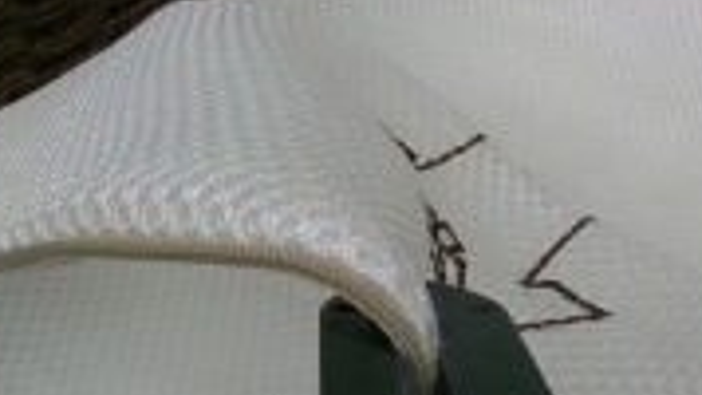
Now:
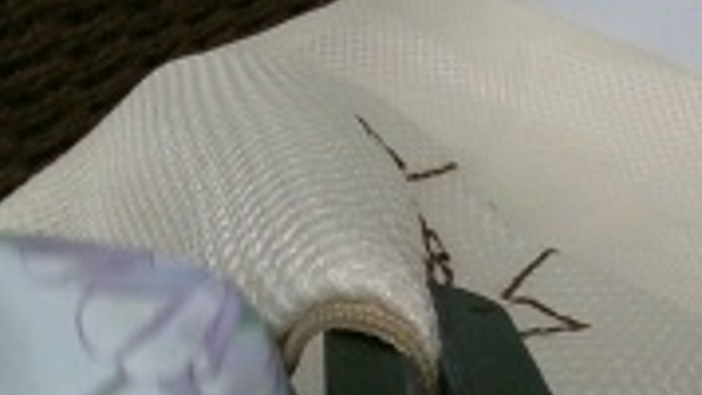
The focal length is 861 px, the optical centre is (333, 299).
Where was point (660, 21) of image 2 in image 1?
out of view
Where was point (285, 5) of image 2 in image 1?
out of view
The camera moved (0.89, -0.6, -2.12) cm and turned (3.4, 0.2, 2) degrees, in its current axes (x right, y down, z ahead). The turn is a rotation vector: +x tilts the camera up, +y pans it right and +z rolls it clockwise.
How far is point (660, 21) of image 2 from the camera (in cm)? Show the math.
Match in image 1: out of view, so can't triangulate
Depth by eye: about 35.8 cm
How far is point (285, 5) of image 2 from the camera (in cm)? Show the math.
Match in image 1: out of view, so can't triangulate
Depth by eye: about 33.7 cm
